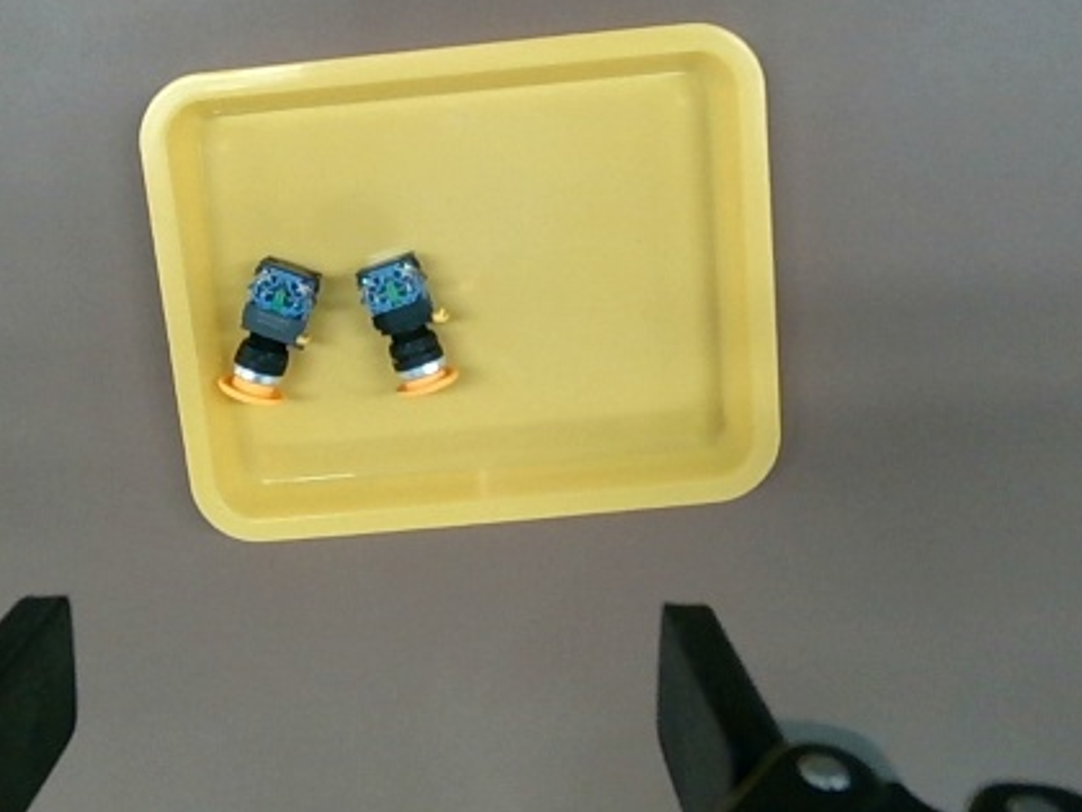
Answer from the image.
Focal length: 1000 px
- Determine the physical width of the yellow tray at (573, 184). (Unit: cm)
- 33.4cm
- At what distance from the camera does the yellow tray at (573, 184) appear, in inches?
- 22.0in
